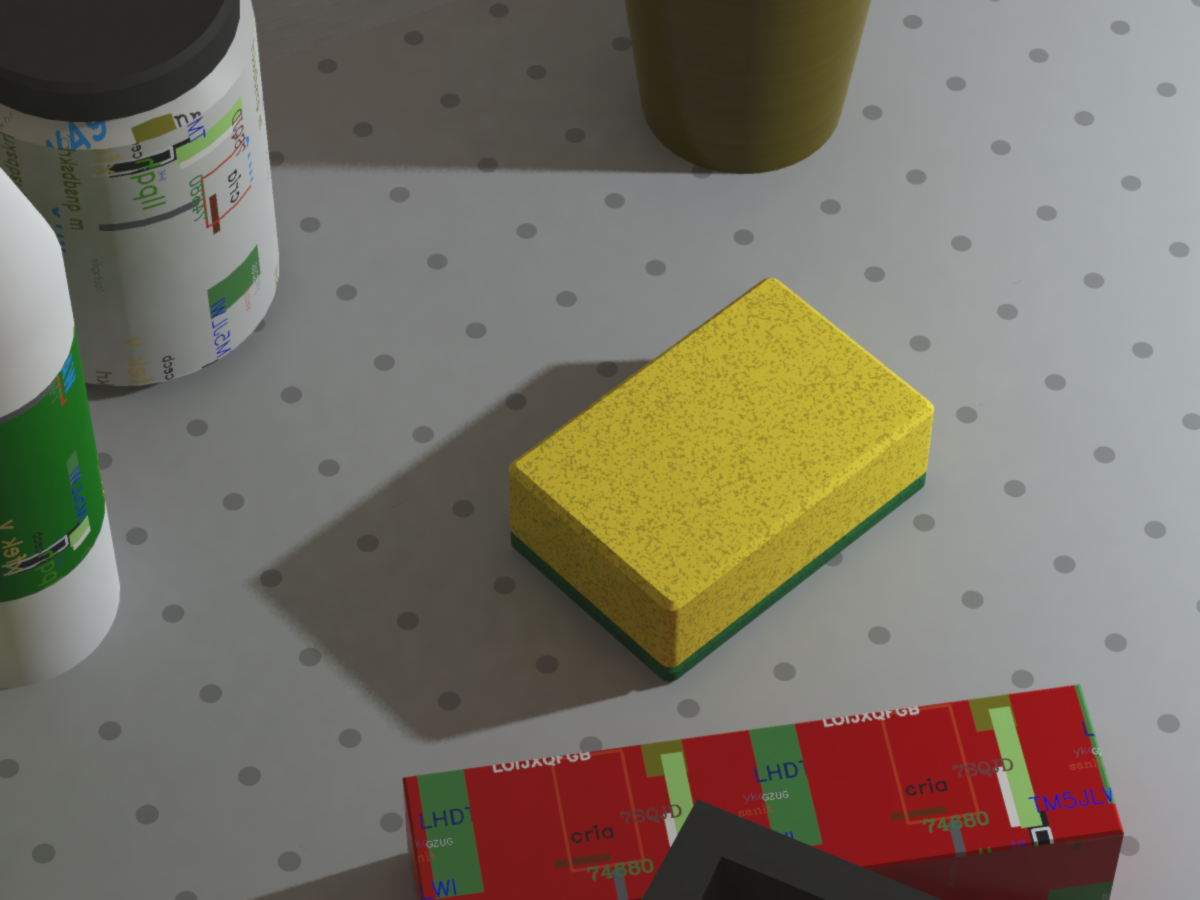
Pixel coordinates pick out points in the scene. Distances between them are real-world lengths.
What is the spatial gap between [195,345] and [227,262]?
1.17 inches

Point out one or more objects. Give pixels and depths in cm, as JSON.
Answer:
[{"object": "sponge", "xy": [719, 477], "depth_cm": 99.6}]

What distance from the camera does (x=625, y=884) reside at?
0.918 metres

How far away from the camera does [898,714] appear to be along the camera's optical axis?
0.949 meters

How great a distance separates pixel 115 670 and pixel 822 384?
0.209 m

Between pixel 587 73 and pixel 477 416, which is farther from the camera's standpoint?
pixel 587 73

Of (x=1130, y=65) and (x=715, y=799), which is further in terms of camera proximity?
(x=1130, y=65)

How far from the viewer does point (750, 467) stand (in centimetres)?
99.8

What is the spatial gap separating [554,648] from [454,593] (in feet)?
0.109

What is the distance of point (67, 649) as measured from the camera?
995mm

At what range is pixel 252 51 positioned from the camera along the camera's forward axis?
3.275 ft

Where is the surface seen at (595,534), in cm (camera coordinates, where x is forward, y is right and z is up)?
(98.5, -0.1, -2.3)

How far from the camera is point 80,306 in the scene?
1.027 meters

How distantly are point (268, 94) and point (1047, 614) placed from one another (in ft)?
0.975

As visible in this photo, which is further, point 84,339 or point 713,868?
point 84,339

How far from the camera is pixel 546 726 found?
39.02 inches

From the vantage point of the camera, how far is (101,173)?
0.982 metres

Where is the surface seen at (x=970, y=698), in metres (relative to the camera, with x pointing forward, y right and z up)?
(0.997, 0.100, -0.067)
